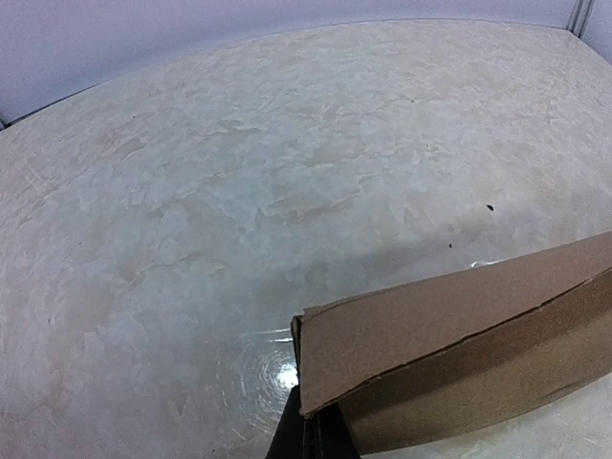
<question>what's the real distance the spot at (70, 435) to the spot at (317, 197)</question>
<answer>approximately 25.8 centimetres</answer>
<question>From this vantage point, how far off is the spot at (91, 363)?</question>
<answer>approximately 19.4 centimetres</answer>
<question>Please report the distance between the lens and the spot at (424, 148).</question>
<answer>approximately 27.8 centimetres</answer>
<question>Which has the lower depth value, the spot at (338, 79) or the spot at (466, 223)?</question>
<answer>the spot at (466, 223)</answer>
<question>distance camera the spot at (317, 197)</question>
<answer>approximately 25.6 centimetres</answer>
